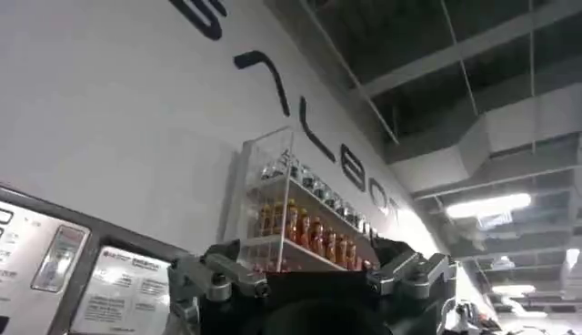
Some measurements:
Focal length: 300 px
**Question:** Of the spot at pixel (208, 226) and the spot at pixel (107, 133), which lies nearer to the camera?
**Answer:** spot at pixel (107, 133)

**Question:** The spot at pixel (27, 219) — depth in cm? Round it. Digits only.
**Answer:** 13

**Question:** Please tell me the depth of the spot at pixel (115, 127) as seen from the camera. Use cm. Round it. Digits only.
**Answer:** 39

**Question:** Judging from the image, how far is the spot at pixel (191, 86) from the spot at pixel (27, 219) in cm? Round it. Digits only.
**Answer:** 41

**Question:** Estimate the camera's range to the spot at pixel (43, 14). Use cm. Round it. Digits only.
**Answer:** 36

